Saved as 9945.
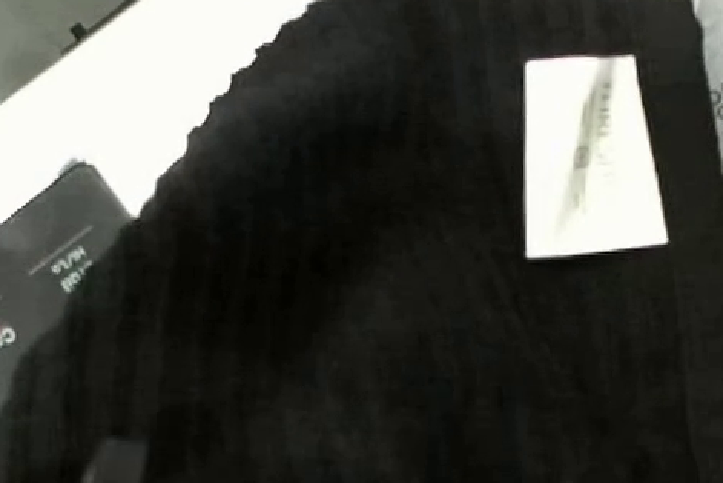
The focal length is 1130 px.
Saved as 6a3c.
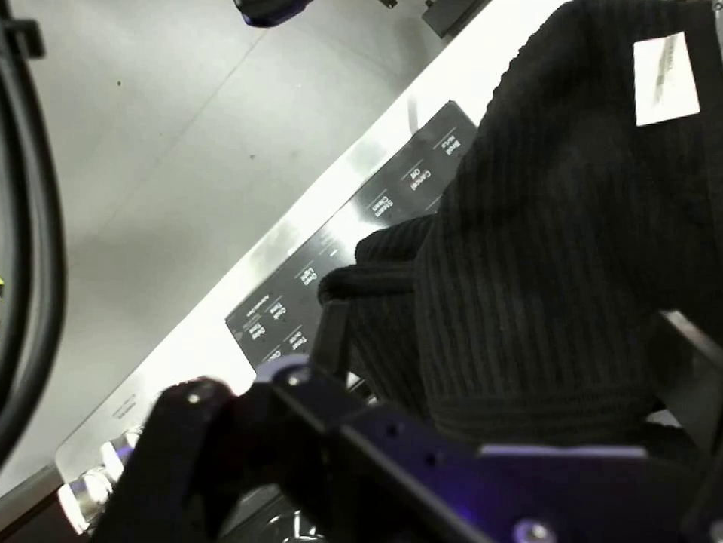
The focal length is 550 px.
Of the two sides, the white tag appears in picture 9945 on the right.
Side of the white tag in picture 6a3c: right.
